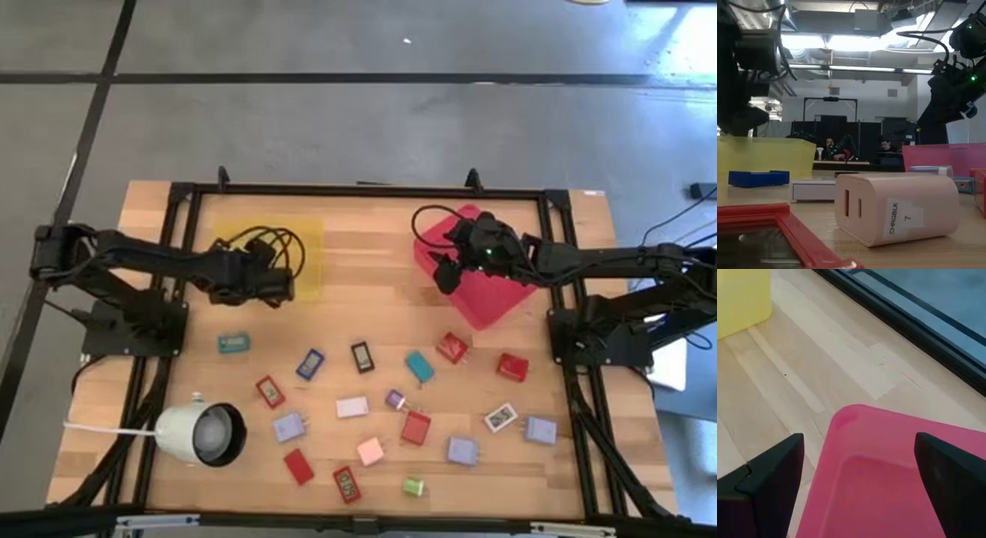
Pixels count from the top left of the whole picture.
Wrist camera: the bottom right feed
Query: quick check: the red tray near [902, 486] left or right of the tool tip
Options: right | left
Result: right
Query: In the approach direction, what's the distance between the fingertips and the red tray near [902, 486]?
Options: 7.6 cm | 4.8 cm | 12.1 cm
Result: 7.6 cm
